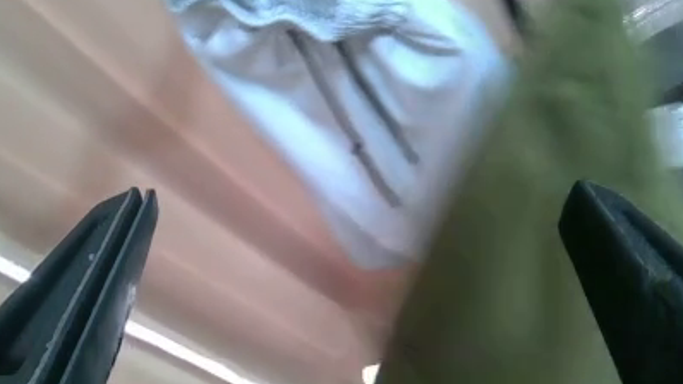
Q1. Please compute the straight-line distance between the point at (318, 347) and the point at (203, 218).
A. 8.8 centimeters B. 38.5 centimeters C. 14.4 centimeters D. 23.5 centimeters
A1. B

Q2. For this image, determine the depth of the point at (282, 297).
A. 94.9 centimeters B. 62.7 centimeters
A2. A

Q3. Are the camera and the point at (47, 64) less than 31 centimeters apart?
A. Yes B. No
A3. B

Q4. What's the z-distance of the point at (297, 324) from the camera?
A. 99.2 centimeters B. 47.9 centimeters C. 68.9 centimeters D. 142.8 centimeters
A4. A

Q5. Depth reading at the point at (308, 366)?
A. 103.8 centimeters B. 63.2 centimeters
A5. A

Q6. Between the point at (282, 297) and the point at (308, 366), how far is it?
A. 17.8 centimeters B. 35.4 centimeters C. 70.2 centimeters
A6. A

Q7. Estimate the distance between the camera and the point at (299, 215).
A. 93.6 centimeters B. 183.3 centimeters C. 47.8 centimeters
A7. A

